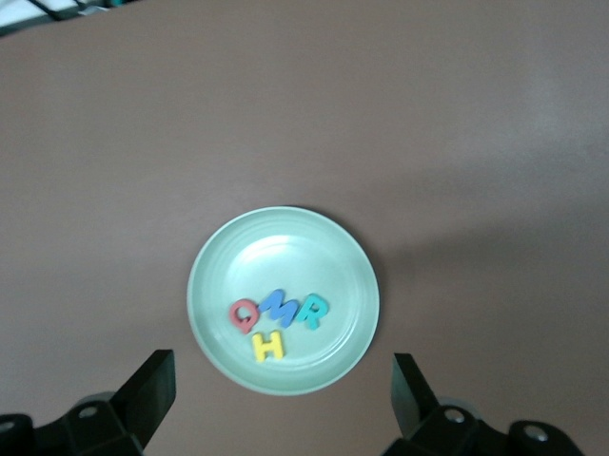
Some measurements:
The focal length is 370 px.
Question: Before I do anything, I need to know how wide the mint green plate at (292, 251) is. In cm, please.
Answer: 19.9 cm

